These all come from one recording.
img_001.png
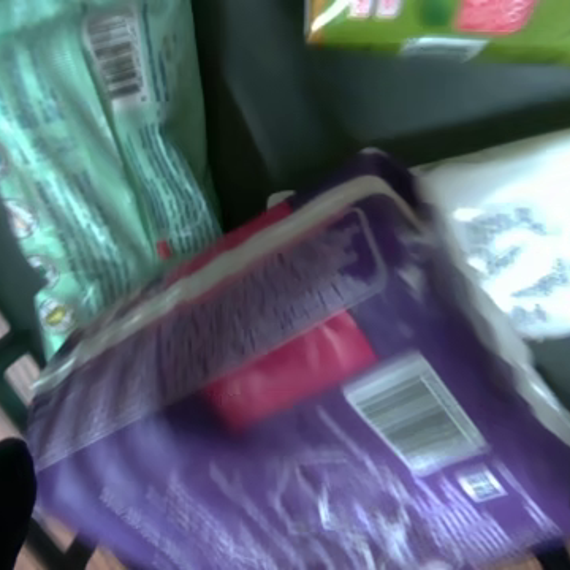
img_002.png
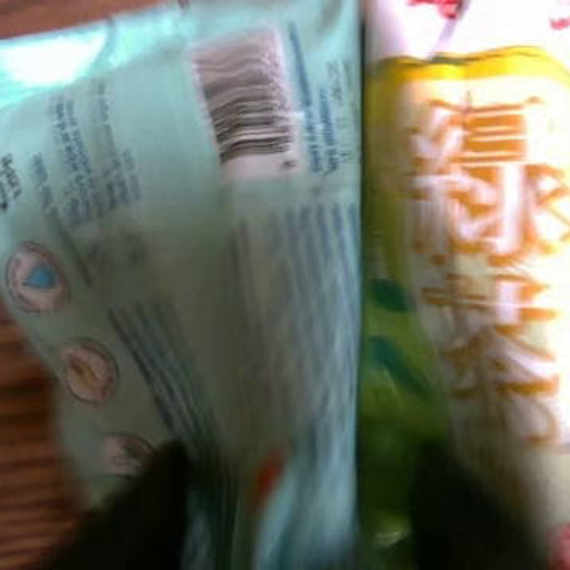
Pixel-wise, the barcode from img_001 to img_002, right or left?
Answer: left
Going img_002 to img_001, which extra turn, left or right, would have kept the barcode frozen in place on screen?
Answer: right
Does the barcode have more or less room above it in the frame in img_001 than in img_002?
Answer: more
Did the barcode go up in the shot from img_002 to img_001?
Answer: no
